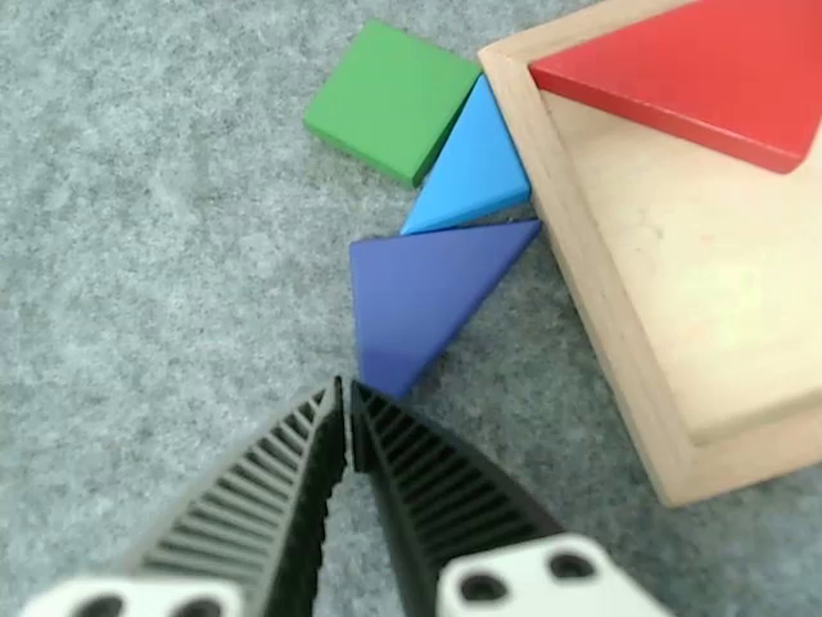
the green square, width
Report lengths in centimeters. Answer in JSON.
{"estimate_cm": 3.5}

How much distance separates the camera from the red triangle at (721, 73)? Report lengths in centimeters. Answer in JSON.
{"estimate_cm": 14.0}

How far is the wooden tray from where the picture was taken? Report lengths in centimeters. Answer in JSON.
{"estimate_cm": 13.9}

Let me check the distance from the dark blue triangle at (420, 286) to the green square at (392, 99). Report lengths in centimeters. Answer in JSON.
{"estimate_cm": 5.1}

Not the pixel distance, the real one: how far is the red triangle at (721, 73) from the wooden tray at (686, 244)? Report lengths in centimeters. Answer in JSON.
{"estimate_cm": 4.2}

